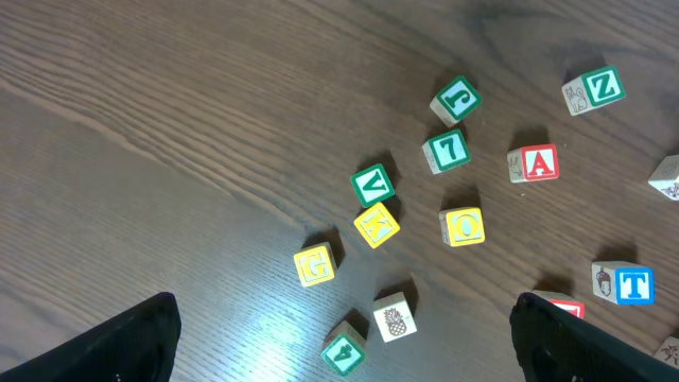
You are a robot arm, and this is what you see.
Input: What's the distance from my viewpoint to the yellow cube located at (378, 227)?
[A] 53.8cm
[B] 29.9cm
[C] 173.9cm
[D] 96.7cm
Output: B
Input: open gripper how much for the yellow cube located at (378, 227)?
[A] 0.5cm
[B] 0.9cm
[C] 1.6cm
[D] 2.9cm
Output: D
